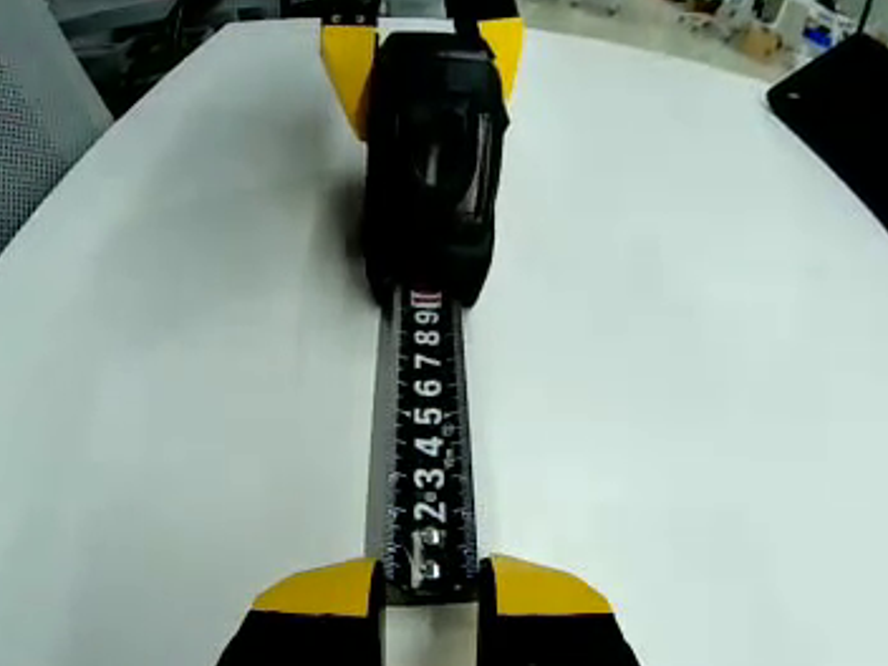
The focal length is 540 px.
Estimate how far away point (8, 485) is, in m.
0.126
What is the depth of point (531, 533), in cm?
14.0
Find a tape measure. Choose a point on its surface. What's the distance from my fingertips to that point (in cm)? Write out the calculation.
Where the fingertips would meet: at (448, 539), depth: about 12.5 cm
Tape measure: at (430, 548), depth: about 12.2 cm
Forward = object depth - fingertip depth = 12.2 - 12.5 = -0.3 cm
Right of the fingertips: about -0.5 cm
Down from the fingertips: about 0.1 cm
Distance = sqrt(forward^2 + right^2 + down^2) = sqrt((-0.3)^2 + (-0.5)^2 + 0.1^2) = 0.6 cm
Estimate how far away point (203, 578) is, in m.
0.121
